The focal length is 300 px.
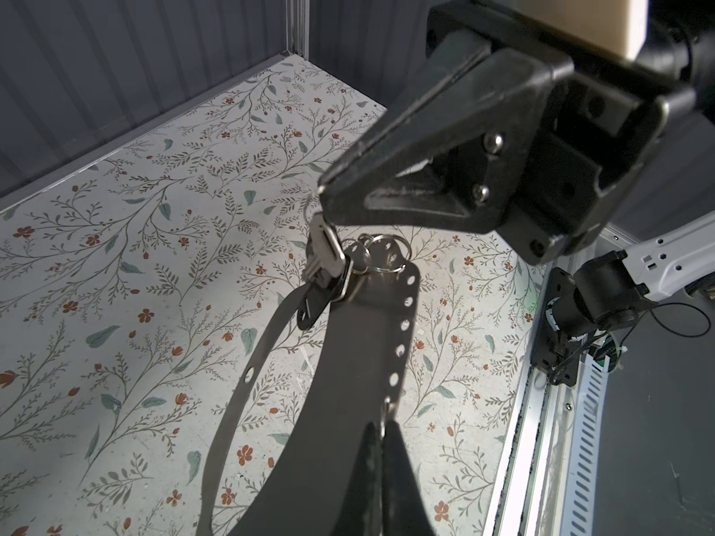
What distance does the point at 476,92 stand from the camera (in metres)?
0.10

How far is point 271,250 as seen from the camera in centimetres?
46.6

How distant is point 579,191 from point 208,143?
1.931ft

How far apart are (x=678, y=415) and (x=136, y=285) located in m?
0.81

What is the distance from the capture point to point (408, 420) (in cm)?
37.9

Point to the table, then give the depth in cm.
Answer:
(90, 287), 40.0 cm

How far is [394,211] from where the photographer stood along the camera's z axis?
0.12m

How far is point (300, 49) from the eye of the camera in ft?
2.52

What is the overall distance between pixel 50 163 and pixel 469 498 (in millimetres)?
728

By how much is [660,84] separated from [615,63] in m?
0.01

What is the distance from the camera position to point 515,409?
1.337ft

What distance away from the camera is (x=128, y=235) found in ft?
1.45

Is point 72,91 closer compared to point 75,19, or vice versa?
point 75,19

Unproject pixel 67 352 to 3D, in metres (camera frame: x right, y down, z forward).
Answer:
(-0.322, 0.088, 0.363)

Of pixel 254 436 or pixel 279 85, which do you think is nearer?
pixel 254 436

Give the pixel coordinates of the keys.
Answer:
(322, 274)

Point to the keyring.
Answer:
(408, 247)

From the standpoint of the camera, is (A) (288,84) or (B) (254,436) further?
(A) (288,84)

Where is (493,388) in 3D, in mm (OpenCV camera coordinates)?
(194, 161, 414)

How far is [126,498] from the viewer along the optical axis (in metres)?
0.31
